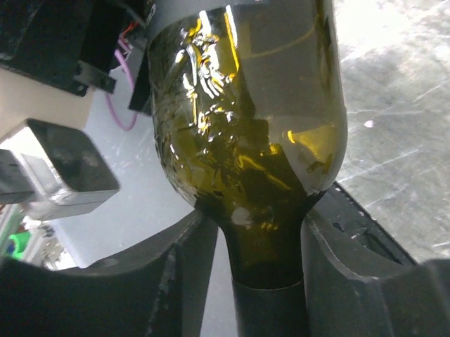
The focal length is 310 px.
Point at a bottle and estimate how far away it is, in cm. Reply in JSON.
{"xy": [249, 111], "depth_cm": 9.7}
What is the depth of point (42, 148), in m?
0.13
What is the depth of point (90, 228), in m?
0.58
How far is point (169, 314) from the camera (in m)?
0.08
